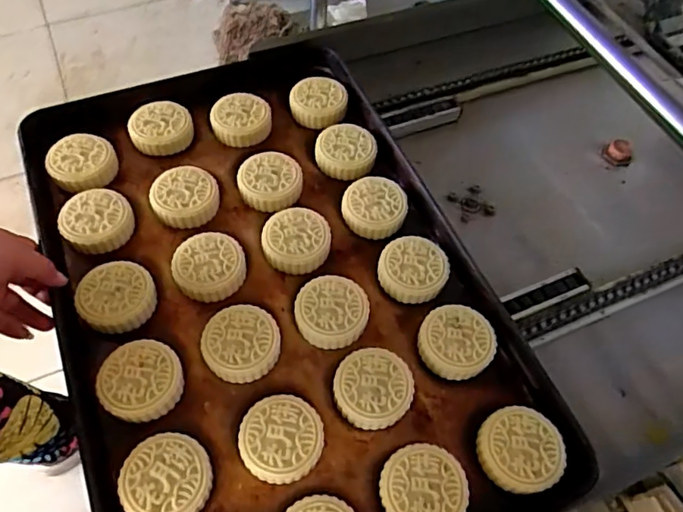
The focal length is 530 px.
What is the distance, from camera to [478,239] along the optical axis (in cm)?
67.3

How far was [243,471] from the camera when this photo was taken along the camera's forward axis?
45.4cm

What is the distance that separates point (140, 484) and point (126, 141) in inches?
15.29

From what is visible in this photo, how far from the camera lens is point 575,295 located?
1.879 ft

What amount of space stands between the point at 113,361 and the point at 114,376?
0.01 metres

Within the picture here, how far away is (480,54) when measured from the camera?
0.83 metres

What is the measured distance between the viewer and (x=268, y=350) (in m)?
0.48

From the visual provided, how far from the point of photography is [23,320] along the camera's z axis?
0.49m

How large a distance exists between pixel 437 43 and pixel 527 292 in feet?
1.46

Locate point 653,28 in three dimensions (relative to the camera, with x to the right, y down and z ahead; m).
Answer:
(0.280, -0.205, 0.474)

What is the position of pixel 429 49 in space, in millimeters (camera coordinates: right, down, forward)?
(136, -319, 816)

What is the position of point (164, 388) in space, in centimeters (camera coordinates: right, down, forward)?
(-15.5, 11.6, 46.1)

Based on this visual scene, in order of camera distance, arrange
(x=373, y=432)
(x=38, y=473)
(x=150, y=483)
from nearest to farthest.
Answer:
(x=150, y=483) → (x=373, y=432) → (x=38, y=473)

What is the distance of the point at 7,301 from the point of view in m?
0.49

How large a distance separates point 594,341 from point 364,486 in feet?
0.99

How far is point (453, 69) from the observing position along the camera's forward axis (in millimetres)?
828

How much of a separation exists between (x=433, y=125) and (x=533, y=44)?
293 mm

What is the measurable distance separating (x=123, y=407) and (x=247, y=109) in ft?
1.18

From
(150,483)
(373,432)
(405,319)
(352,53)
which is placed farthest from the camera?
(352,53)

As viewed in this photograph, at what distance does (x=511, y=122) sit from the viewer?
2.487 feet

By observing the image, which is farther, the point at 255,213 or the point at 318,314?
the point at 255,213

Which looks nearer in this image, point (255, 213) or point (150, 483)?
point (150, 483)

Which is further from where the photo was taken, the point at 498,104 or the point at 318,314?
the point at 498,104
